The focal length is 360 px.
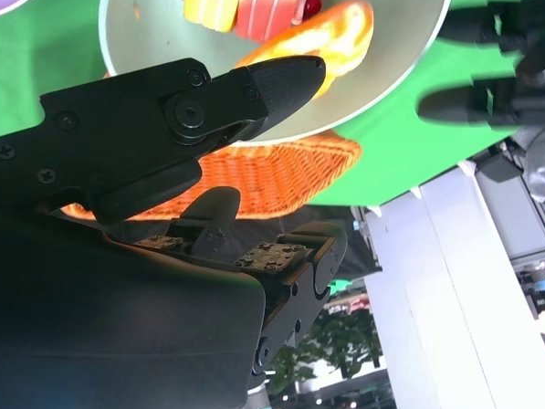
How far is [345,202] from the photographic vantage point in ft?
2.482

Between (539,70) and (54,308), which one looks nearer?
(54,308)

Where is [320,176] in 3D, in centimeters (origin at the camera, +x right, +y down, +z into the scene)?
(6.5, -3.7, 47.7)

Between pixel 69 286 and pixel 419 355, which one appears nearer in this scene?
pixel 69 286

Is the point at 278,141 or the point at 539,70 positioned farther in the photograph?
the point at 278,141

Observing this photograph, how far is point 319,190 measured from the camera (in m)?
0.486

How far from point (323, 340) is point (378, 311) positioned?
162.0 centimetres

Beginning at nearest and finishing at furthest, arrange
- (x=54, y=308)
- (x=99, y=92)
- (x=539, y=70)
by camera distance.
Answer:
(x=54, y=308)
(x=99, y=92)
(x=539, y=70)

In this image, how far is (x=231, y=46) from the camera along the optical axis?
29.1 centimetres

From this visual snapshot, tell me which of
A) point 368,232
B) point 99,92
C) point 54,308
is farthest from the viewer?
point 368,232

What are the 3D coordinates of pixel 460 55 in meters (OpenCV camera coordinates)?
(0.203, -0.161, 0.379)

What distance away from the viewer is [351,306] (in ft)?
9.958

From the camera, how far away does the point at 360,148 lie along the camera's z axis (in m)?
0.406

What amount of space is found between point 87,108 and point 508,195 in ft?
8.343

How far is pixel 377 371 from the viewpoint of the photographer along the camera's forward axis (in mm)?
4066

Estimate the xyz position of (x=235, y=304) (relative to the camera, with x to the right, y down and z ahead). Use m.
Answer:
(-0.008, 0.021, 0.073)

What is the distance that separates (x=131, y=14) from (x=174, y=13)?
1.98 inches

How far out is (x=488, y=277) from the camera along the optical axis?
2078 mm

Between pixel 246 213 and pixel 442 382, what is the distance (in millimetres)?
2331

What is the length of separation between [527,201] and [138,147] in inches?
98.87

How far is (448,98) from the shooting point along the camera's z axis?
0.849ft

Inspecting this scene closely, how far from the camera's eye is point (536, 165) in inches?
31.07

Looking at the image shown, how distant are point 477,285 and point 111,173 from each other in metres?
2.445
